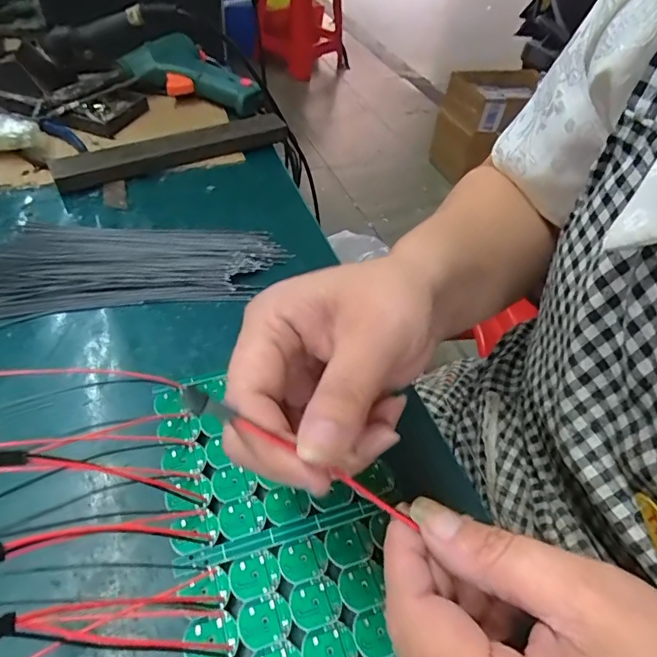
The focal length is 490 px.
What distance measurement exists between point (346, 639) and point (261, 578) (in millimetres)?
43

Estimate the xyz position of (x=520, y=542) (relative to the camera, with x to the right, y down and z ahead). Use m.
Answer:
(0.062, 0.069, 0.158)

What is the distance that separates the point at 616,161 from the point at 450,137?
66.64 inches

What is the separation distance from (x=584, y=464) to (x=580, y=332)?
0.063 m

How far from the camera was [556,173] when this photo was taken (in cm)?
29.8

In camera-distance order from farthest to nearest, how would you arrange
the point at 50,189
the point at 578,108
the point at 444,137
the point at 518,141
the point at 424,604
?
the point at 444,137 → the point at 50,189 → the point at 518,141 → the point at 578,108 → the point at 424,604

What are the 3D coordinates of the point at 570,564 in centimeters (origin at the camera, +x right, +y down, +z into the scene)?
(7.3, 7.1, 14.8)

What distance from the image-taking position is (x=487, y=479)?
33.7 centimetres

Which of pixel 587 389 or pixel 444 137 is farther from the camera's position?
pixel 444 137

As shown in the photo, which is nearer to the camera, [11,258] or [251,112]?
[11,258]

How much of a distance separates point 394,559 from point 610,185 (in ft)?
0.612

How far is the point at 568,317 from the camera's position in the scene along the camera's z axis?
24.3cm

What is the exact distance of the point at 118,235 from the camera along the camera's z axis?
370mm

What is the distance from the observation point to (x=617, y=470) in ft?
0.735

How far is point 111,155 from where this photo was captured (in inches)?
16.63

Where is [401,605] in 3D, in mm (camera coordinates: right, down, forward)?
(22, 84, 149)

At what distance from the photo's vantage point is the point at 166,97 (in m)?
0.523

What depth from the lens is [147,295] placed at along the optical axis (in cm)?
33.5

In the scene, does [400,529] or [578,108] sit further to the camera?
[578,108]

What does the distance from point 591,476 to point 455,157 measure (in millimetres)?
1746

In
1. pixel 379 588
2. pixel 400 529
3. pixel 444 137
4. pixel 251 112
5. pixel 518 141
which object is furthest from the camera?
pixel 444 137

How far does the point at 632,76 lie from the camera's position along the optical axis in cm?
20.8

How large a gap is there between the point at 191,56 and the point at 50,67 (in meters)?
0.155
